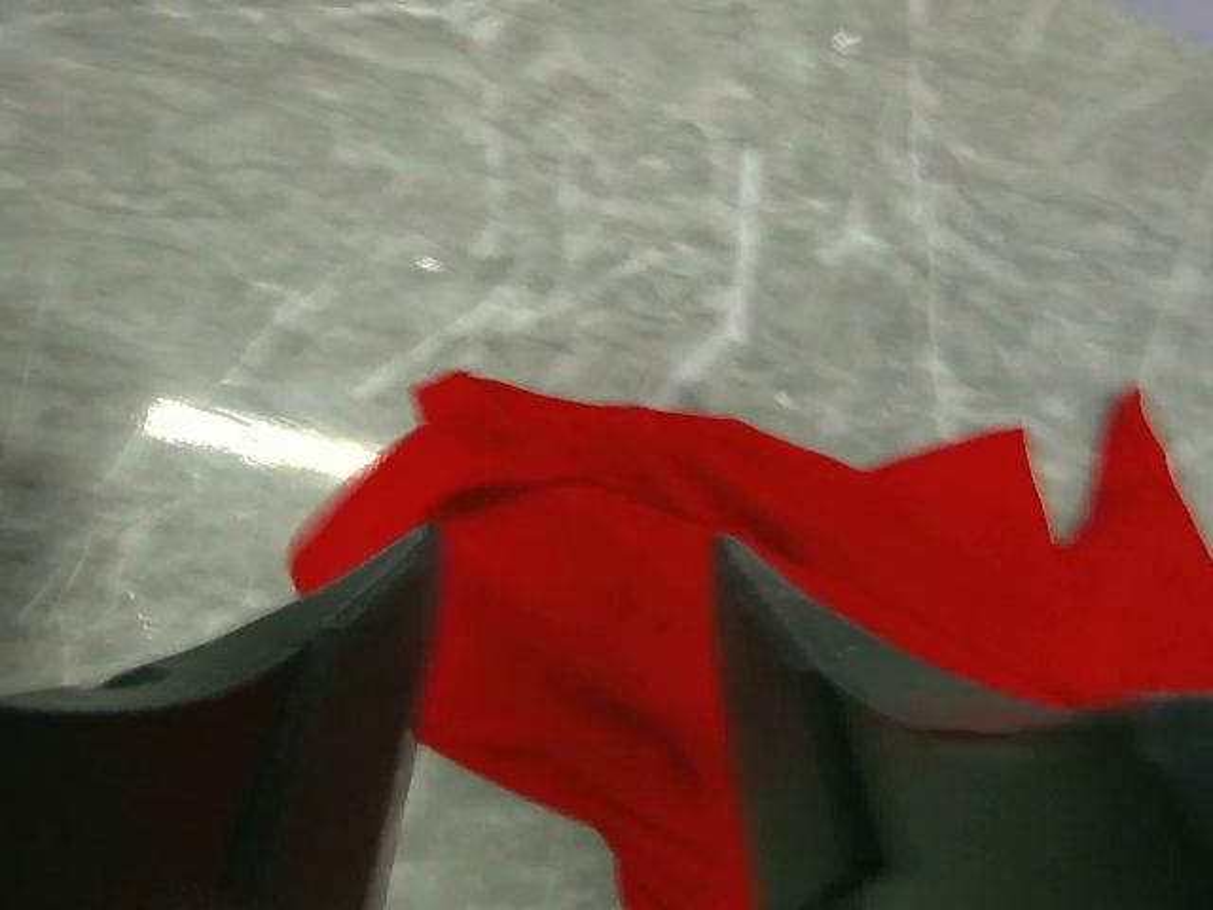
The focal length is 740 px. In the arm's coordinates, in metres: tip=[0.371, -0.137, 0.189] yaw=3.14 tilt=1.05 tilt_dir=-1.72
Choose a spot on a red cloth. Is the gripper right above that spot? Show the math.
Red cloth: at (575, 687)
Spot straight below the gripper: (493, 560)
Gap right in the picture ~ 0.034 m
Gap up in the picture ~ -0.050 m
Picture right, in the arm's axes = (cos(yaw), sin(yaw)) = (cos(3.14), sin(3.14)) = (-1.000, 0.002)
Picture up, in the arm's axes = (-sin(yaw), cos(yaw)) = (-0.002, -1.000)
Move = gap right * picture right + gap up * picture up = 0.034 * (-1.000, 0.002) + (-0.050) * (-0.002, -1.000) = (-0.034, 0.050) m
Goal = tip + move = (0.371, -0.137) + (-0.034, 0.050) = (0.337, -0.087) m
Distance to move = sqrt((-0.034)**2 + 0.050**2) = 0.060 m
Lined up (within 0.02 m)? 0.060 >= 0.02, so no
